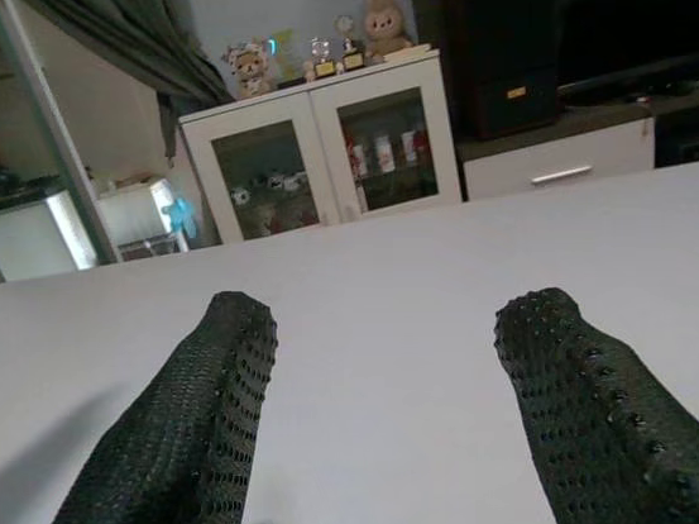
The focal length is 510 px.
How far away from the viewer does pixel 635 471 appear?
0.061 m

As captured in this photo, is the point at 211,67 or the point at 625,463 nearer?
the point at 625,463

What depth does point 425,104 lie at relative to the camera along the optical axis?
1.208 meters

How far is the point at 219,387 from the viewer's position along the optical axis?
0.069 meters

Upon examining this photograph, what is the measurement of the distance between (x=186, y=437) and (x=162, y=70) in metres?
1.536

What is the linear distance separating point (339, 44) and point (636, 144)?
793 mm

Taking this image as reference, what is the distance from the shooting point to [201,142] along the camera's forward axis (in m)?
1.259

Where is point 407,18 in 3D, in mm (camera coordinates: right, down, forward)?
(155, -653, 1377)

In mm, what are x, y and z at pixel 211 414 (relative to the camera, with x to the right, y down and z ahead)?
(-18, 20, 65)

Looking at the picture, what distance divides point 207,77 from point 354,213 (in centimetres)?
57.8

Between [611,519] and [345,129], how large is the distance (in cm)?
124.4

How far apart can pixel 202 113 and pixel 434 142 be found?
56.3cm

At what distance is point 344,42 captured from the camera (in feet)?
4.545

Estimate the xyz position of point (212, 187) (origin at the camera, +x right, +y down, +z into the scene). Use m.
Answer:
(-0.346, -0.186, 1.290)

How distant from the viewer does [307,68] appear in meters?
1.388

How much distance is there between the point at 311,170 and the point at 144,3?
2.048ft

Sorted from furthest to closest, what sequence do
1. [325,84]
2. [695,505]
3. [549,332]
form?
1. [325,84]
2. [549,332]
3. [695,505]

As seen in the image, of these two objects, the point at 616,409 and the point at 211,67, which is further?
the point at 211,67

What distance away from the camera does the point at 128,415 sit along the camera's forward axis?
64 mm

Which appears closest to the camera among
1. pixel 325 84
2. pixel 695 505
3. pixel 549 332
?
pixel 695 505

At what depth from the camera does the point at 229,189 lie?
1.310m

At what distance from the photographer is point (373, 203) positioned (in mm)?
1318

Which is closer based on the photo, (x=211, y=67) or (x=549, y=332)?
(x=549, y=332)
